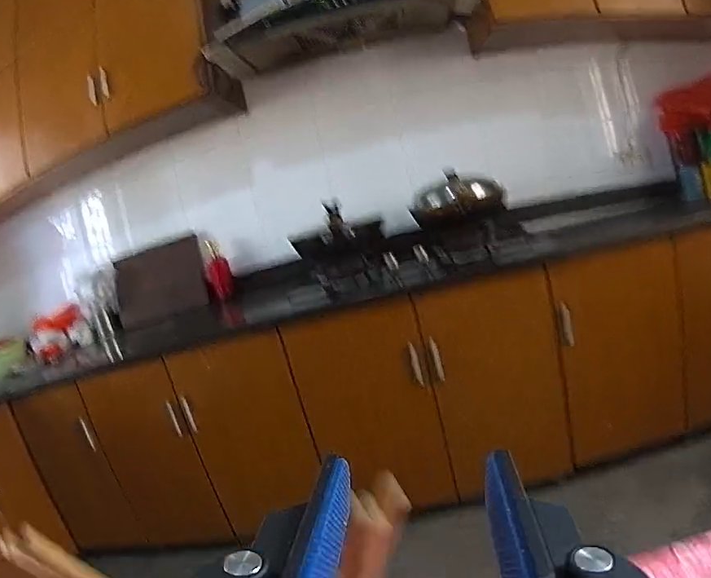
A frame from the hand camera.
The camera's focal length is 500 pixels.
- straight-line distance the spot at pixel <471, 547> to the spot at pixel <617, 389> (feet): 2.1
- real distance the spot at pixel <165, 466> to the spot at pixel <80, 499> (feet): 1.6
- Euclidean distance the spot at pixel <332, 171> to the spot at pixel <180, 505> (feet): 4.4
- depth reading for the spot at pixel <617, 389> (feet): 4.5
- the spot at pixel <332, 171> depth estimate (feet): 6.2
